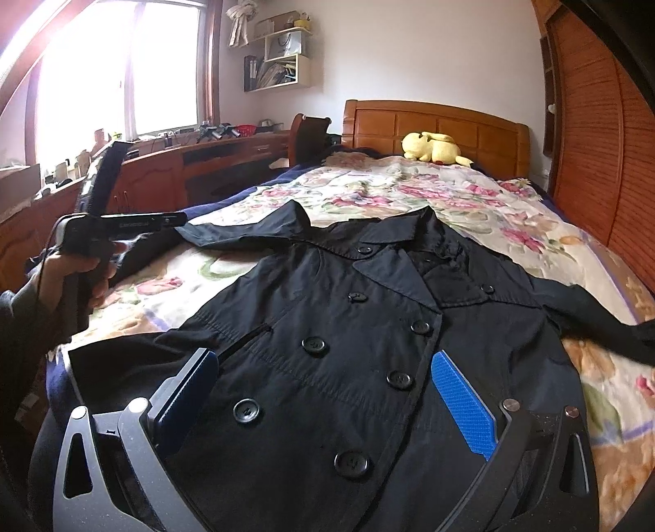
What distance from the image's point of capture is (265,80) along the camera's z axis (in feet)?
5.27

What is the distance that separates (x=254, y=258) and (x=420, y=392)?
35.0 centimetres

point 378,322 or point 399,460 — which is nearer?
point 399,460

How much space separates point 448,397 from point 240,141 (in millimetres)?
1745

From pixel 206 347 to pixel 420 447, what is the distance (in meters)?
0.22

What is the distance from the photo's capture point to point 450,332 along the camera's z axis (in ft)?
0.89

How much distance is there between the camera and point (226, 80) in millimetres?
1466

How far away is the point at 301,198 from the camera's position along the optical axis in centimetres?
83.5

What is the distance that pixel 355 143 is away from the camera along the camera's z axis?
1722mm

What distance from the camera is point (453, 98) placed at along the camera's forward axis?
1.35m

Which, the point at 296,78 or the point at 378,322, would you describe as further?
the point at 296,78

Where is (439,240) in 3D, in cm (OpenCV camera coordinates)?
(22.8, -7.8, 47.1)

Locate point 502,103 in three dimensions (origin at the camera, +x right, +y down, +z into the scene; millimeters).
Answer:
(1303, -1298, 1182)

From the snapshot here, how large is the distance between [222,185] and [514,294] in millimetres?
1598

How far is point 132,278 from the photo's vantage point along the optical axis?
38.4 cm

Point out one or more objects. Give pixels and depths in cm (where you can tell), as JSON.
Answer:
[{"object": "wooden headboard", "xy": [433, 127], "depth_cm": 146.3}, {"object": "yellow plush toy", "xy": [433, 149], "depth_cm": 133.6}, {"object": "slatted wardrobe doors", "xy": [593, 143]}, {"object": "black double-breasted coat", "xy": [368, 327], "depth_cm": 27.9}, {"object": "bed", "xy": [470, 196], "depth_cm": 92.6}, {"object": "long wooden worktop", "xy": [204, 151], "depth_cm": 119.7}]

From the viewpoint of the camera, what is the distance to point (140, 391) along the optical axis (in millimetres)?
165

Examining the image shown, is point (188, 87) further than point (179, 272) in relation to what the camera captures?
Yes
